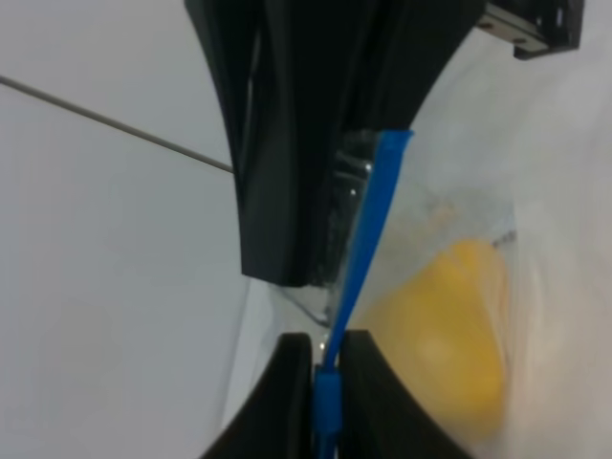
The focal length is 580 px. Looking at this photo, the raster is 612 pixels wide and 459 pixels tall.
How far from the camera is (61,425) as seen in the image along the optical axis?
1.605 feet

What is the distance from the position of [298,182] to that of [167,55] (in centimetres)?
42.0

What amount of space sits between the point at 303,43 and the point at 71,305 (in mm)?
433

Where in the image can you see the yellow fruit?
[448, 324]

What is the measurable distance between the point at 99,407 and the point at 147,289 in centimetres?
10.7

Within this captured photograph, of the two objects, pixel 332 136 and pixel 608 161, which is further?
pixel 608 161

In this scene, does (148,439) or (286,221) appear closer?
(286,221)

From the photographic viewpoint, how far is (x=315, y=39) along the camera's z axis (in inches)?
4.32

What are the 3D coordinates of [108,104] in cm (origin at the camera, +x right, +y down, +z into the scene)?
(-16.2, -10.0, 48.3)

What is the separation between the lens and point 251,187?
0.14 m

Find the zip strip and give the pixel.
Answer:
(368, 238)

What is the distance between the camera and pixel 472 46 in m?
0.37

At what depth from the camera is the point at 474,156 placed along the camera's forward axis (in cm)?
33.6

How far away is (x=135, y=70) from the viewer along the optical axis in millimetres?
489

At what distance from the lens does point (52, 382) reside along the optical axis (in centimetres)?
48.3

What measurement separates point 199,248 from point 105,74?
0.17 meters

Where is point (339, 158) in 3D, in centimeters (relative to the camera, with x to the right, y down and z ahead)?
(0.7, -1.4, 12.1)

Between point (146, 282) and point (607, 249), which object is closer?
point (607, 249)

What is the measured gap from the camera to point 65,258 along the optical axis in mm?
479
